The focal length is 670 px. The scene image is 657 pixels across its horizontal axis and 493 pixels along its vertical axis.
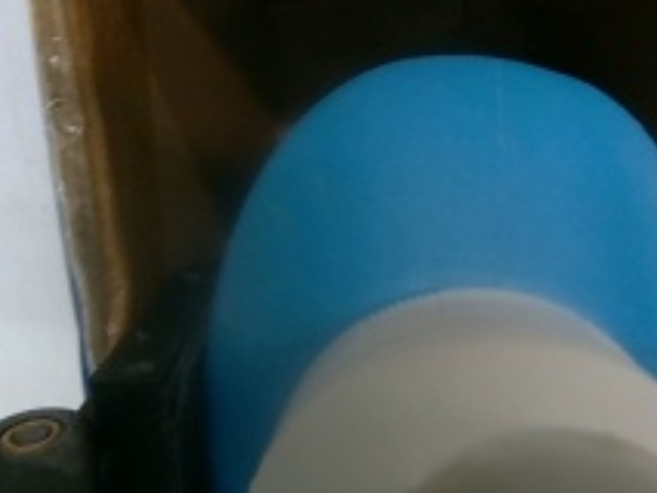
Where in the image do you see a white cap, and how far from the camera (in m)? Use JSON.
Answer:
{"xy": [495, 488], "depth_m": 0.050}

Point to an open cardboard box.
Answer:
(149, 93)

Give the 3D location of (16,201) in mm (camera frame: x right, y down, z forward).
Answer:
(-123, -18, 271)

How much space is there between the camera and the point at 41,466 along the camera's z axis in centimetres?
6.5

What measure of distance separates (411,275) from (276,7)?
189 mm

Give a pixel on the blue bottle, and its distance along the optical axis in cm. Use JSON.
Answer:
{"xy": [458, 220], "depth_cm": 7.4}

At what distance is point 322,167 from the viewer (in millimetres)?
79

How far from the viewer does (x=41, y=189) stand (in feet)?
0.882

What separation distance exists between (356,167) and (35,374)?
0.819 ft

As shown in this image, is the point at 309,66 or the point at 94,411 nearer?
the point at 94,411

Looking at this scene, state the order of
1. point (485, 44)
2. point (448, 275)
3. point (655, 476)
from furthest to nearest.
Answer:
point (485, 44)
point (448, 275)
point (655, 476)

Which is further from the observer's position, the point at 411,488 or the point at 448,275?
the point at 448,275

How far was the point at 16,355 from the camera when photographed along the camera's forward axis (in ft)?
0.926

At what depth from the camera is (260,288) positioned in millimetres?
79

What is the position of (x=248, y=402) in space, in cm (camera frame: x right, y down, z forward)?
(-0.9, 1.8, 7.8)

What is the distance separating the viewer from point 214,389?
0.082 m

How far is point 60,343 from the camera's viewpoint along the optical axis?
279 mm

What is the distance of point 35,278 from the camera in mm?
275

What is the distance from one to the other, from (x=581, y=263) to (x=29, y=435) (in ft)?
0.204

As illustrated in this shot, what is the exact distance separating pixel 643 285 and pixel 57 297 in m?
0.248
